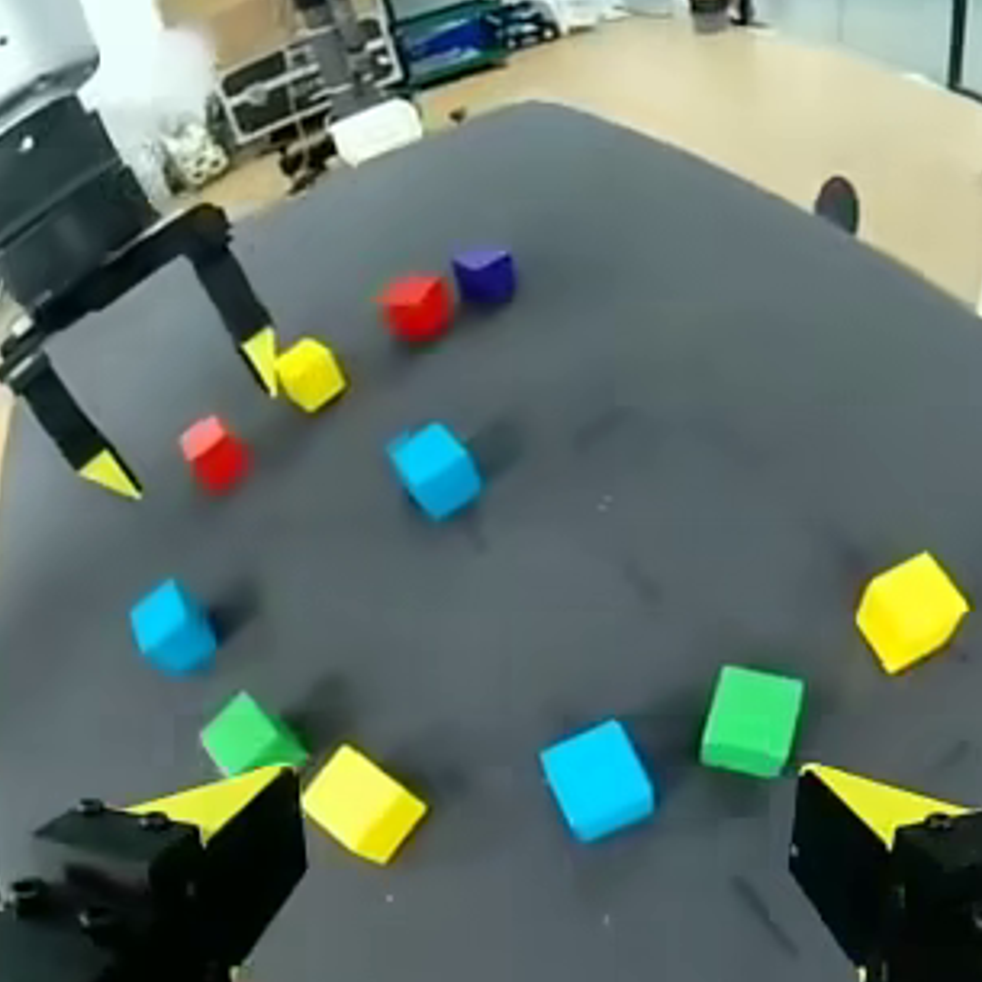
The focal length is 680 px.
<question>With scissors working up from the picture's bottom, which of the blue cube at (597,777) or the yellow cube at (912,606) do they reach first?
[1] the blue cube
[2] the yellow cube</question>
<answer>1</answer>
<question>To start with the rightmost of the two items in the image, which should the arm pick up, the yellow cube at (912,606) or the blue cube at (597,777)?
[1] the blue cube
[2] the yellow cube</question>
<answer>2</answer>
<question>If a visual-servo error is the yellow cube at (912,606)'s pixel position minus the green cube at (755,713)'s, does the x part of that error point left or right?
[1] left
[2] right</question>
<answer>2</answer>
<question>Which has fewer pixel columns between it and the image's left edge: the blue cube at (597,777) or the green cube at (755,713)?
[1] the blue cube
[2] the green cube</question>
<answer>1</answer>
